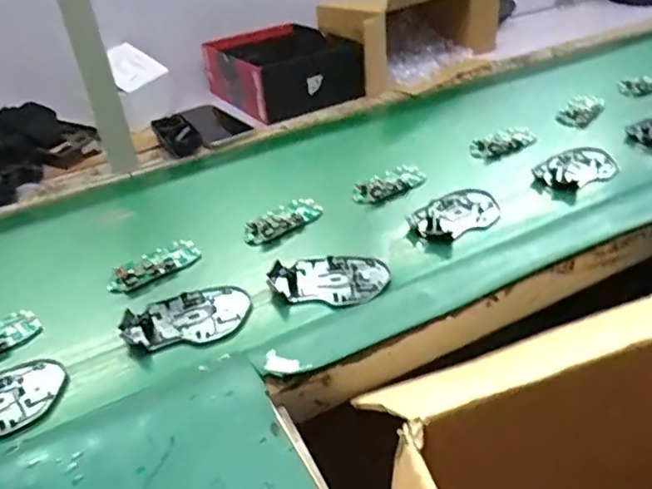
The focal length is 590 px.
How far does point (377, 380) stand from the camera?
0.52 m

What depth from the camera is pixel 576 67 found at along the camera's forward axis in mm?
1028

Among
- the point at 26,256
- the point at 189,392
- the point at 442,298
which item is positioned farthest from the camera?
the point at 26,256

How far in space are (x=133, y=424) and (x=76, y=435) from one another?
0.04 metres

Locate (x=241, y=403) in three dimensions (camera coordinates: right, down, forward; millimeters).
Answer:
(-66, 125, 463)

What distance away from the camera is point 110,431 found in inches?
17.83

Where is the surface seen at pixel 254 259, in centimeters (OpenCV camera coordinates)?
(-7.7, 1.5, 62.8)

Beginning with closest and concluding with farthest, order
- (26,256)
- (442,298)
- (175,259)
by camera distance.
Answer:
(442,298) → (175,259) → (26,256)

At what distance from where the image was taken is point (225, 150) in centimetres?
83.8

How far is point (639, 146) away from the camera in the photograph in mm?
767

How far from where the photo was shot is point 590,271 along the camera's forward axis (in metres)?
0.60

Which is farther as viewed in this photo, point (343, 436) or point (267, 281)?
point (267, 281)

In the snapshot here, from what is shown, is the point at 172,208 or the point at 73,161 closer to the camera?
the point at 172,208

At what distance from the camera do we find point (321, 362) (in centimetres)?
49.5

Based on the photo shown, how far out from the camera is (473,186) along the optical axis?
71.8 centimetres

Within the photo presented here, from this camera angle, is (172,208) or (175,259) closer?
(175,259)

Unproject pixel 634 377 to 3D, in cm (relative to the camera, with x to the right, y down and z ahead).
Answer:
(21.2, 9.1, 40.7)

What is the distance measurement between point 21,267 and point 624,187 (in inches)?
28.28

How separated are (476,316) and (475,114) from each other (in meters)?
0.44

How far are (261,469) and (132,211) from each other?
1.481 feet

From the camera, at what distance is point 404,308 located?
543 mm

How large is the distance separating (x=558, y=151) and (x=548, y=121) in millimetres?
95

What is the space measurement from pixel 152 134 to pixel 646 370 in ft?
2.46
